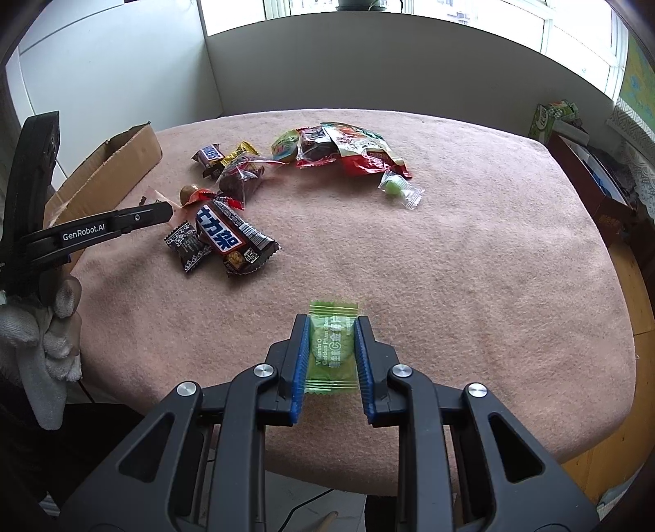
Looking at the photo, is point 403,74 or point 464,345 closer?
point 464,345

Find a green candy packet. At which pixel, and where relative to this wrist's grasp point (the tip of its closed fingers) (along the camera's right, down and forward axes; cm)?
(333, 348), offset (0.1, 0.4, -2.0)

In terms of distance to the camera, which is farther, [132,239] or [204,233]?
[132,239]

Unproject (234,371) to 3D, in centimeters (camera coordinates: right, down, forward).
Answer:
(-5.3, 6.4, 12.6)

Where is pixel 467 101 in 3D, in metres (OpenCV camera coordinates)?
(0.429, -0.486, 0.581)

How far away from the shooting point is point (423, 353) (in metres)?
0.13

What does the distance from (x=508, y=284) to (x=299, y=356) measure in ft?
0.49

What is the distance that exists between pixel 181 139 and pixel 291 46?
50.0cm

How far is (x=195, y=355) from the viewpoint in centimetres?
13.2

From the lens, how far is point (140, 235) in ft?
0.66

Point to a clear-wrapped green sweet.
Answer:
(399, 188)

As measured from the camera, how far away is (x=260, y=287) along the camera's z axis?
0.16 metres

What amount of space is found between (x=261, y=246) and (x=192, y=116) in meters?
0.72

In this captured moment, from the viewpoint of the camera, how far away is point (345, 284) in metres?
0.16

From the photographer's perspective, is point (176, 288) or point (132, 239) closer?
point (176, 288)

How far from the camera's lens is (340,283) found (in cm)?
15.7

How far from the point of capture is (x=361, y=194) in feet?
0.69

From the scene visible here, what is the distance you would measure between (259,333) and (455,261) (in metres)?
0.14

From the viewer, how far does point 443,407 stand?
0.205 ft
